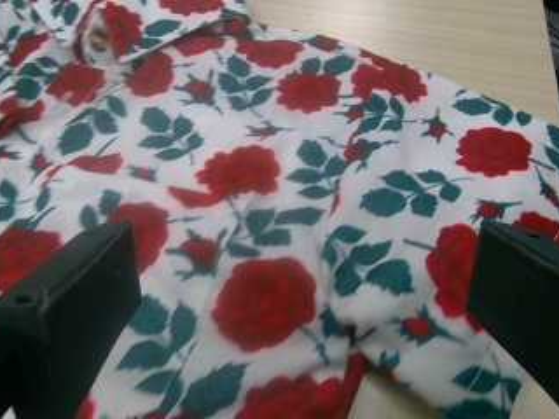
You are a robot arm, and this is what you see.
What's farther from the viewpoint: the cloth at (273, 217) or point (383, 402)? cloth at (273, 217)
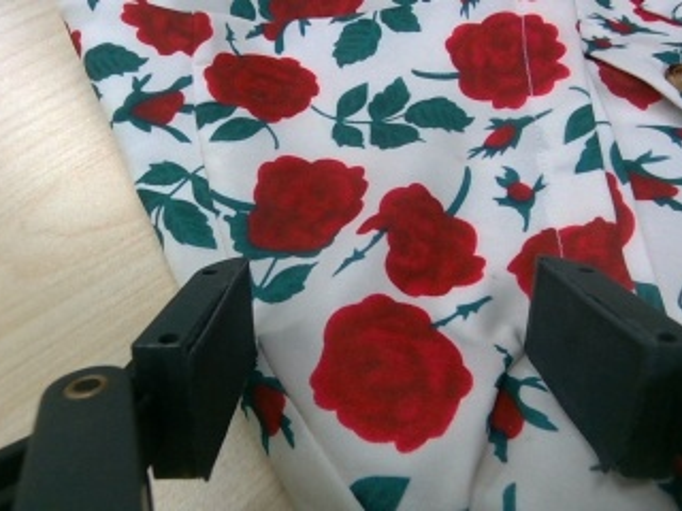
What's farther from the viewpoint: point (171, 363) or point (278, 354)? point (278, 354)
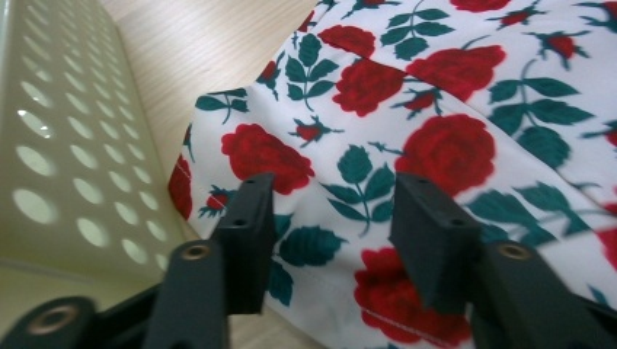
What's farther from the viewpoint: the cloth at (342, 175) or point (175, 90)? point (175, 90)
